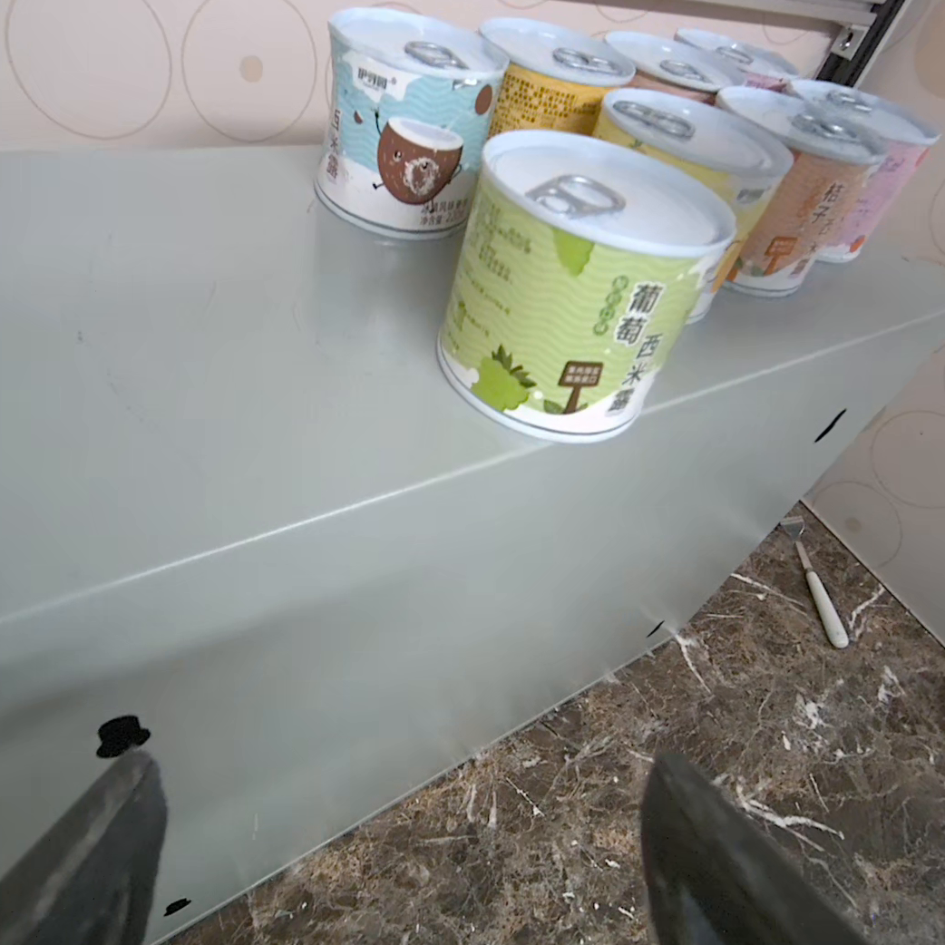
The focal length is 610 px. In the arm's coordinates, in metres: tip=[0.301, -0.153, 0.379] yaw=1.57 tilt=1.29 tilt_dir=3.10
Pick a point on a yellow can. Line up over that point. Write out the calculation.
Yellow can: at (562, 72)
Going straight down, the gripper lands at: (374, 841)
Gap right in the picture: about 0.065 m
Gap up in the picture: about 0.255 m
Picture right, in the arm's axes = (cos(yaw), sin(yaw)) = (cos(1.57), sin(1.57)) = (0.001, 1.000)
Picture up, in the arm's axes = (-sin(yaw), cos(yaw)) = (-1.000, 0.001)
Move = gap right * picture right + gap up * picture up = 0.065 * (0.001, 1.000) + 0.255 * (-1.000, 0.001) = (-0.255, 0.065) m
Target = tip + move = (0.301, -0.153) + (-0.255, 0.065) = (0.046, -0.088) m
Distance to move = sqrt((-0.255)^2 + 0.065^2) = 0.263 m
Already lined up (within 0.02 m)? 0.263 >= 0.02, so no
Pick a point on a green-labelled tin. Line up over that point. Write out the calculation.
Green-labelled tin: at (599, 234)
Going straight down, the gripper lands at: (374, 841)
Gap right in the picture: about 0.045 m
Gap up in the picture: about 0.110 m
Picture right, in the arm's axes = (cos(yaw), sin(yaw)) = (cos(1.57), sin(1.57)) = (0.001, 1.000)
Picture up, in the arm's axes = (-sin(yaw), cos(yaw)) = (-1.000, 0.001)
Move = gap right * picture right + gap up * picture up = 0.045 * (0.001, 1.000) + 0.110 * (-1.000, 0.001) = (-0.110, 0.045) m
Target = tip + move = (0.301, -0.153) + (-0.110, 0.045) = (0.191, -0.108) m
Distance to move = sqrt((-0.110)^2 + 0.045^2) = 0.119 m
Already lined up (within 0.02 m)? 0.119 >= 0.02, so no
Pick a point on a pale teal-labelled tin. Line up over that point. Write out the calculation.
Pale teal-labelled tin: at (417, 75)
Going straight down, the gripper lands at: (374, 841)
Gap right in the picture: about 0.002 m
Gap up in the picture: about 0.214 m
Picture right, in the arm's axes = (cos(yaw), sin(yaw)) = (cos(1.57), sin(1.57)) = (0.001, 1.000)
Picture up, in the arm's axes = (-sin(yaw), cos(yaw)) = (-1.000, 0.001)
Move = gap right * picture right + gap up * picture up = 0.002 * (0.001, 1.000) + 0.214 * (-1.000, 0.001) = (-0.214, 0.002) m
Target = tip + move = (0.301, -0.153) + (-0.214, 0.002) = (0.087, -0.151) m
Distance to move = sqrt((-0.214)^2 + 0.002^2) = 0.214 m
Already lined up (within 0.02 m)? 0.214 >= 0.02, so no
